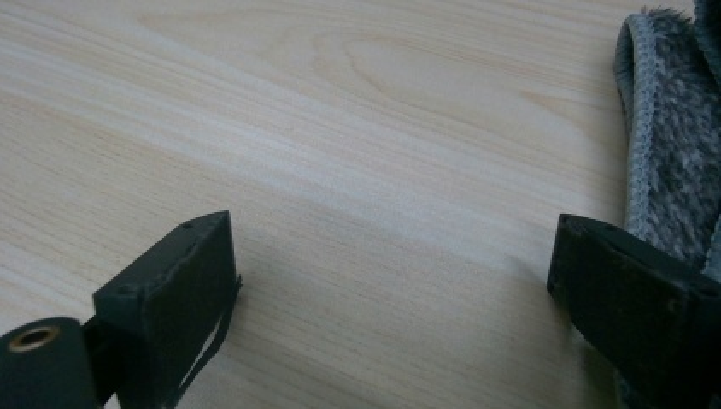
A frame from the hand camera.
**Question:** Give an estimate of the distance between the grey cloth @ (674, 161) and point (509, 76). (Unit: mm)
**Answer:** ~61 mm

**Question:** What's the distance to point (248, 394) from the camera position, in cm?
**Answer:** ~8.9 cm

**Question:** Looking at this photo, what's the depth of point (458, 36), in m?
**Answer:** ~0.152 m

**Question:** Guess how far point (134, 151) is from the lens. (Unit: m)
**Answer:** ~0.123 m

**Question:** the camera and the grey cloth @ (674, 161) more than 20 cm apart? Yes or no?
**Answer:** no

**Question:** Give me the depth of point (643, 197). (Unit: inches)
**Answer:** ~3.9 in

